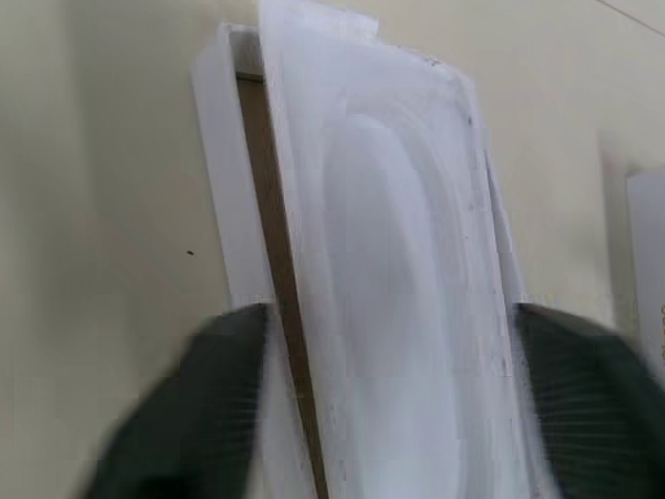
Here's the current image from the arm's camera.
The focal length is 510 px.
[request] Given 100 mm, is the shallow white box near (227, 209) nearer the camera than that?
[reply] no
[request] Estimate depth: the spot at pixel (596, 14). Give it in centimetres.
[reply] 32.1 cm, roughly.
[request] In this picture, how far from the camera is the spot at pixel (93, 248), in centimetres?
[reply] It's about 11.4 cm away.
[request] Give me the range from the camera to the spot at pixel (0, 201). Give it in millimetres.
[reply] Roughly 106 mm.
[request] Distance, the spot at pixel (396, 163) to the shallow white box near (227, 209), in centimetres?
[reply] Roughly 5.2 cm in a straight line.
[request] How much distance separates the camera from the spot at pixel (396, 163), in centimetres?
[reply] Somewhere near 14.9 cm.
